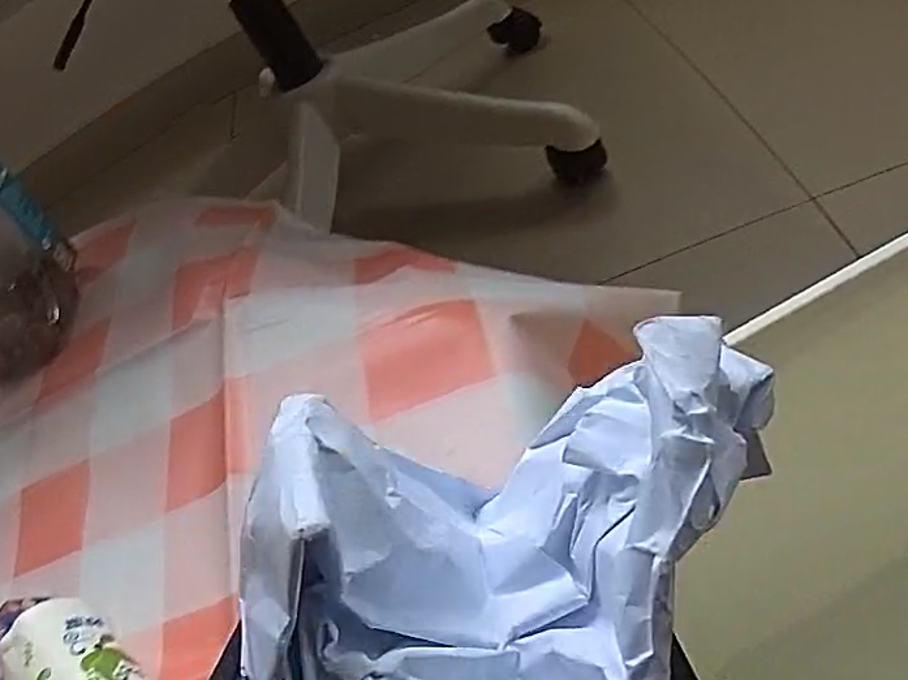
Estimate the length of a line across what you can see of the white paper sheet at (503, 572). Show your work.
Real span ≈ 5.6 cm
Endpoints: (261, 464), (669, 647)
Apparent span = √((669 - 261)² + (647 - 464)²) = 447 px
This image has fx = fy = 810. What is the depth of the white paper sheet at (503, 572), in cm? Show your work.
Depth = focal length · real span / apparent span = 810 · 5.6 / 447 = 10.1 cm
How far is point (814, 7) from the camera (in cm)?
79.8
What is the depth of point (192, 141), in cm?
117.3
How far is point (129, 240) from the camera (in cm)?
51.5
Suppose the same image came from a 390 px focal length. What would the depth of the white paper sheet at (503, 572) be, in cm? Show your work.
Depth = focal length · real span / apparent span = 390 · 5.6 / 447 = 4.9 cm
